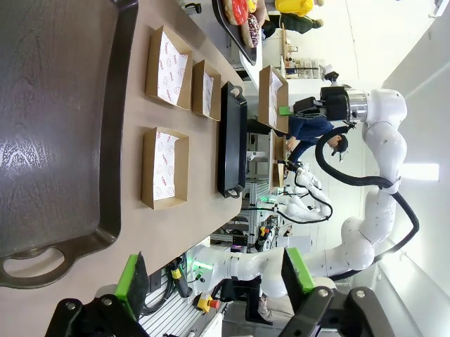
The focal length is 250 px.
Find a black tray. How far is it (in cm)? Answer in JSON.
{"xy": [65, 55], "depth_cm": 24.5}
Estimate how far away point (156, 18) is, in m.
0.427
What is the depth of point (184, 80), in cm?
53.8
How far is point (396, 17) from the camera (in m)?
3.050
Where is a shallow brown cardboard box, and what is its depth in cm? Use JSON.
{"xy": [181, 144], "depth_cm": 53.8}
